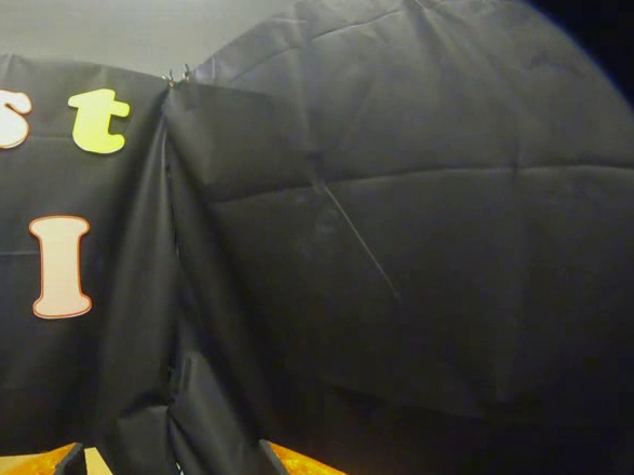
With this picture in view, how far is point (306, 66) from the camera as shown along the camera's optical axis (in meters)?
0.66

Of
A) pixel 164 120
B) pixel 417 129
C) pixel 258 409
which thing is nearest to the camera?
pixel 417 129

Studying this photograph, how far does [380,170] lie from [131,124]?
0.88 m

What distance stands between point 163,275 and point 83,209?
0.34 meters

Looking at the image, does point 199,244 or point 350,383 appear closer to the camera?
point 350,383

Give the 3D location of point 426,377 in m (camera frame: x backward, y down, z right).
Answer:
(-0.469, 0.215, 0.182)

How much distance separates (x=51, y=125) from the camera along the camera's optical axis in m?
0.76

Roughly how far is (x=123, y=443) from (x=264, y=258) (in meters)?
0.81

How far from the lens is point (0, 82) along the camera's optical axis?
62.1 centimetres

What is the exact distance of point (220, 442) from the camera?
2.487 ft

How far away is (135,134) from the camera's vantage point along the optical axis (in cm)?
100.4

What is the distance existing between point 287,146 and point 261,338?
0.47 metres

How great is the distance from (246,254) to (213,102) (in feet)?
1.73

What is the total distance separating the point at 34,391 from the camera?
605mm

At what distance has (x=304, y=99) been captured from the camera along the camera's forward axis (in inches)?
26.08

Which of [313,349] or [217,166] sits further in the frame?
[217,166]

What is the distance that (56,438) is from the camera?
62.7 centimetres

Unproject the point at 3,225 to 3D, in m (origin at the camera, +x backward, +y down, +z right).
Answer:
(-0.608, -0.082, -0.766)

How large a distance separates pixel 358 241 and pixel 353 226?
0.095ft

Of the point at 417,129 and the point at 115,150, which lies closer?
the point at 417,129

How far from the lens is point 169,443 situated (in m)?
0.80

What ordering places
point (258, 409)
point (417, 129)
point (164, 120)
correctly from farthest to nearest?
point (164, 120)
point (258, 409)
point (417, 129)

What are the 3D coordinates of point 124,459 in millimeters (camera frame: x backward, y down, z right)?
(-731, 784, -535)
